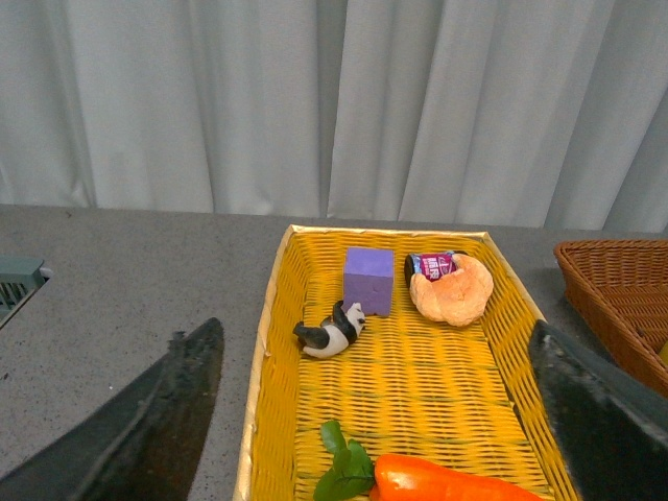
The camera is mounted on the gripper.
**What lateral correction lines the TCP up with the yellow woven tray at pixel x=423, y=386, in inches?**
right: 3.2 in

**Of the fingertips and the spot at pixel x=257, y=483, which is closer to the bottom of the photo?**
the spot at pixel x=257, y=483

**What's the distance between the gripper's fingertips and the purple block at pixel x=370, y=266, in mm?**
385 mm

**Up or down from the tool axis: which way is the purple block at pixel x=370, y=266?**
down

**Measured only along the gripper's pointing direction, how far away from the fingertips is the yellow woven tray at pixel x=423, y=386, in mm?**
221 mm

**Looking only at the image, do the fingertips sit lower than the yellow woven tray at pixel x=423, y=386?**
no

